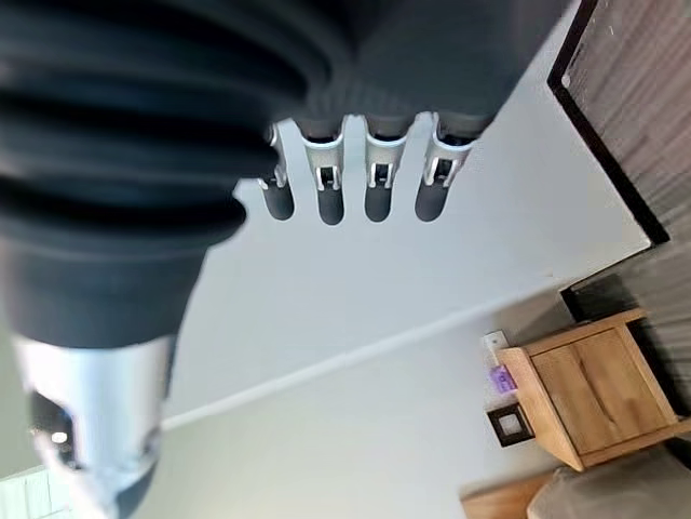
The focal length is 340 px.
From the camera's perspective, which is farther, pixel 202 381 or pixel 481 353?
pixel 481 353

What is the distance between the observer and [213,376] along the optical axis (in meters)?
0.961

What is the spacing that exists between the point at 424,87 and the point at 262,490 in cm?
158.2

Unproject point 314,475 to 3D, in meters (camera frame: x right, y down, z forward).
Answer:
(-0.057, 0.777, 1.337)

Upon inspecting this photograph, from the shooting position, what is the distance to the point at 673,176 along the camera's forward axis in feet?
2.618

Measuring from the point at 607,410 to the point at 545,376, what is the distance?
18.3cm

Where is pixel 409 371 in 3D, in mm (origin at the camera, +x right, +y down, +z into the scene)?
(322, 381, 1362)

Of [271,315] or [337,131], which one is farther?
[271,315]

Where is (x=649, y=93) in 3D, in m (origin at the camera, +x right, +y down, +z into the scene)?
(0.748, -0.426, 0.785)

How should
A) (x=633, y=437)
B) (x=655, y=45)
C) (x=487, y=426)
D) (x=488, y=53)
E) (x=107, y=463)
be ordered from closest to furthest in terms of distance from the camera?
(x=488, y=53) → (x=107, y=463) → (x=655, y=45) → (x=633, y=437) → (x=487, y=426)

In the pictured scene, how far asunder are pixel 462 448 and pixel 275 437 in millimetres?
722

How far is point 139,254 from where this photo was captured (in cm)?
8.6

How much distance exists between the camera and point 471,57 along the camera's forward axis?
7.2 cm

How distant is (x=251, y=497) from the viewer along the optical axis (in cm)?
135.5

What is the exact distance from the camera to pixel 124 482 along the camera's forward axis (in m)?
0.130

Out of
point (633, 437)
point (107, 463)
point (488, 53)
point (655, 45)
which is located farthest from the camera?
point (633, 437)

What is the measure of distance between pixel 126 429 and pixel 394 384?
134.4cm

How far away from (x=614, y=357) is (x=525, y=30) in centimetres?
129.6

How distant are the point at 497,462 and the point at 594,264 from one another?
2.618 feet

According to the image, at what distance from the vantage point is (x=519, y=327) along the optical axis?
4.377 feet

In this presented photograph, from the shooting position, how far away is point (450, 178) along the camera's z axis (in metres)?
0.139

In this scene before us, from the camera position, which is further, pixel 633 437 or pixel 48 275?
pixel 633 437

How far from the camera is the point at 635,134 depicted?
0.863 meters
